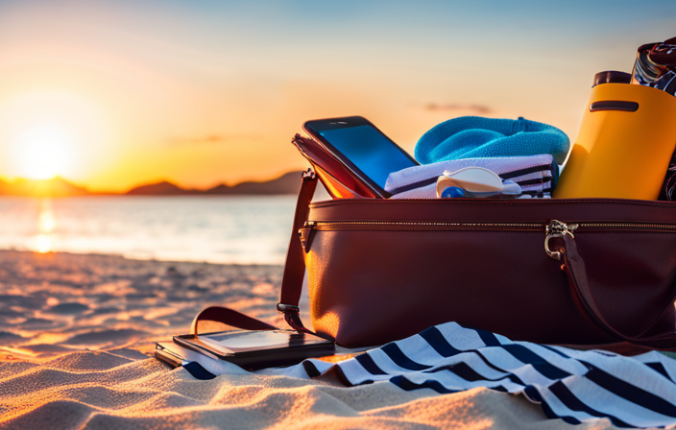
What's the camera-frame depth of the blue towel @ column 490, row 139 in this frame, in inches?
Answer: 39 in.
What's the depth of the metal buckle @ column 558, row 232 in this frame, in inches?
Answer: 33 in.
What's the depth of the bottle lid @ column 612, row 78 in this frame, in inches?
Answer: 37 in.
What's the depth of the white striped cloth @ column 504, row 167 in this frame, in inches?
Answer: 35 in.
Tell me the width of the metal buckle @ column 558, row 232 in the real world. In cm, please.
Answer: 3 cm.
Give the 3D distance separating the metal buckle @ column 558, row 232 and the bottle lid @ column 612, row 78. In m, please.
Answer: 0.23 m.
